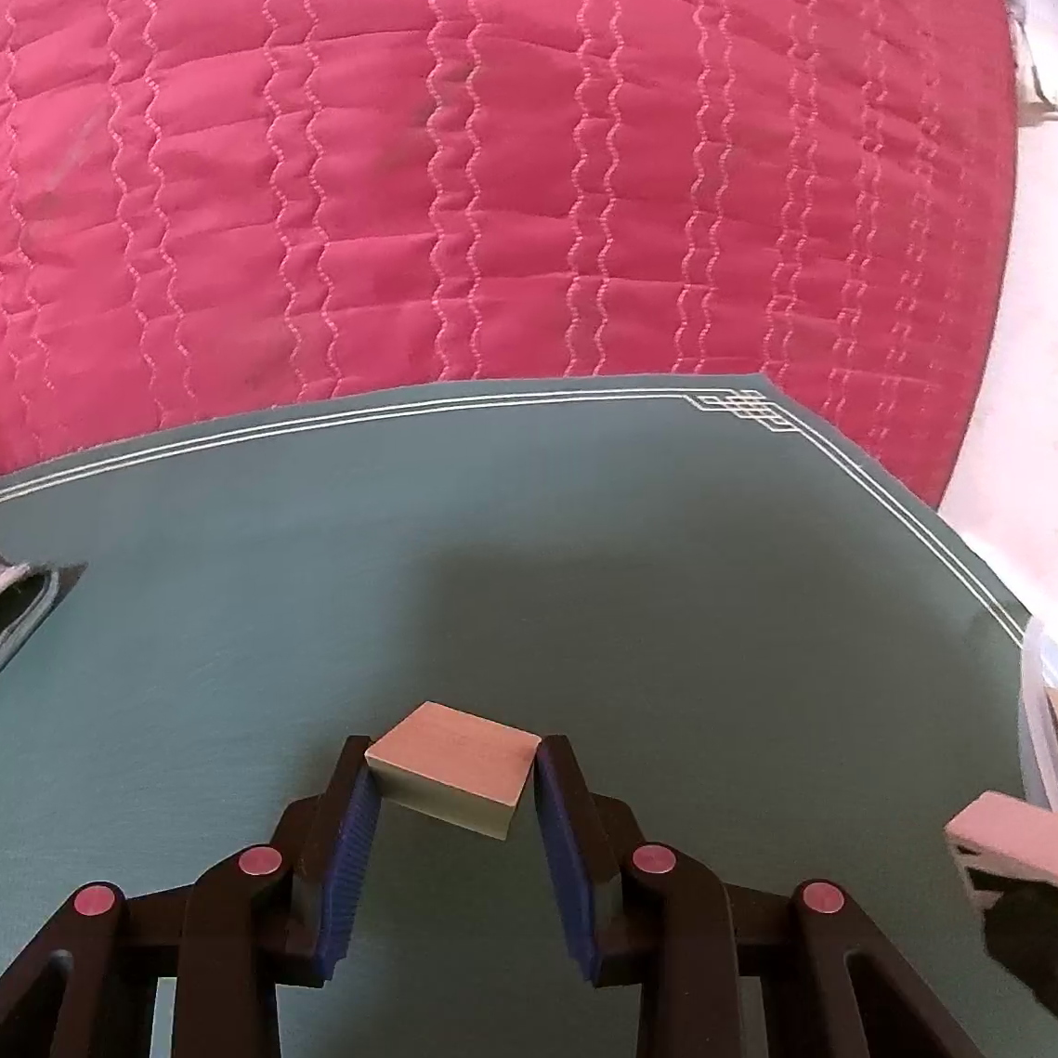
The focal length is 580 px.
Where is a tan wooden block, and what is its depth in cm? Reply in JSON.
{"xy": [461, 768], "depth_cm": 10.5}
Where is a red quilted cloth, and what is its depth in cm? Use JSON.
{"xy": [53, 202], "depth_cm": 21.9}
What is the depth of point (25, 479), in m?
0.299
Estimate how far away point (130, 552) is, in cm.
24.2
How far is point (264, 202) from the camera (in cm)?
27.0
